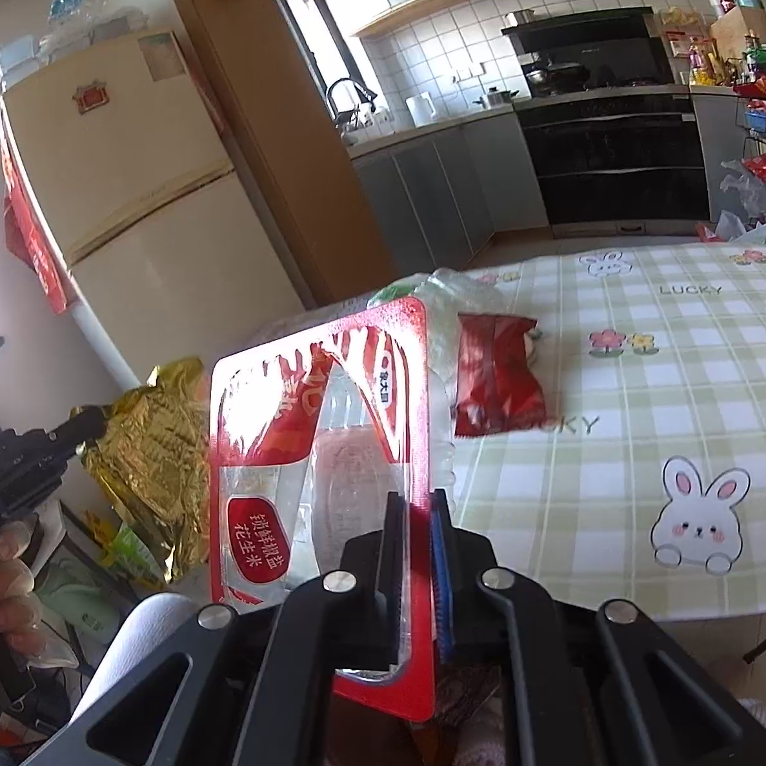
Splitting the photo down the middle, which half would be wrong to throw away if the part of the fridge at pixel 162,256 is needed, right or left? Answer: left
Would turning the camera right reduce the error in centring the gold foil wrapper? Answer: no
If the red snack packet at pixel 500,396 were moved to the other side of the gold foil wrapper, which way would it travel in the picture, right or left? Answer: left
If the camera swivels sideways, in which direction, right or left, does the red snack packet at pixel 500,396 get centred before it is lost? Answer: right
